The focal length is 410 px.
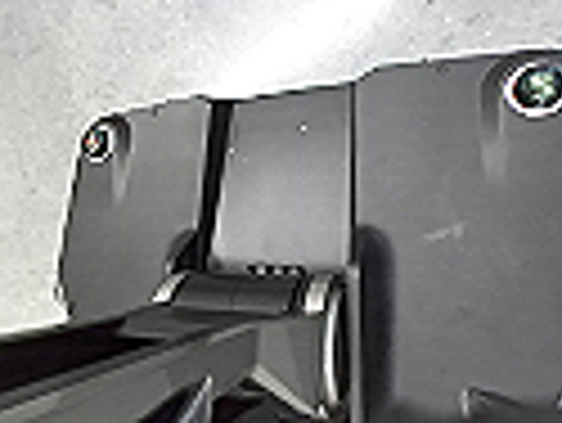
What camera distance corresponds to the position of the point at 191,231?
1.644 feet

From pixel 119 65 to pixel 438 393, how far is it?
90.6cm

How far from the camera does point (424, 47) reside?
2.299ft

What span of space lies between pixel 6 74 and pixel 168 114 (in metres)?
0.849

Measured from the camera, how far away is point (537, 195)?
37.4 centimetres

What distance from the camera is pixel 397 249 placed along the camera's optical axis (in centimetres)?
40.3

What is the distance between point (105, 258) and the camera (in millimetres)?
544

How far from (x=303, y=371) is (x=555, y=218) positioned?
0.868 feet

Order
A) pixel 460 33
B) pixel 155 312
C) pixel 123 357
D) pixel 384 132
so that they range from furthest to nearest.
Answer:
1. pixel 460 33
2. pixel 384 132
3. pixel 155 312
4. pixel 123 357

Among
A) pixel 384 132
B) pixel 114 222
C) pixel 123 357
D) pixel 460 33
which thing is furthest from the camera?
pixel 460 33

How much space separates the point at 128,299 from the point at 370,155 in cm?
34.6

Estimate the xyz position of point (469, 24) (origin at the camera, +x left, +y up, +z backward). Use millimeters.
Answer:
(-314, 311, -673)

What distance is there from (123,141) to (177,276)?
256 mm

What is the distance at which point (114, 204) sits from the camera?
1.833ft

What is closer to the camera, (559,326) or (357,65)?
(559,326)

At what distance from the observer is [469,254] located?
0.382 meters

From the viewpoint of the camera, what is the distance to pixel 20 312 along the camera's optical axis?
1018mm

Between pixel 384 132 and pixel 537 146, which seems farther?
pixel 384 132

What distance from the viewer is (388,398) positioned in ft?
1.222

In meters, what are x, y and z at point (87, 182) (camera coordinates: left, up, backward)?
(0.278, 0.042, -0.585)

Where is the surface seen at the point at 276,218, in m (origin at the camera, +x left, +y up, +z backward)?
(0.006, -0.008, -0.501)

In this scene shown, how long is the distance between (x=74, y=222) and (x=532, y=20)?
0.760 metres

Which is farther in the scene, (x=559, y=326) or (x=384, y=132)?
(x=384, y=132)
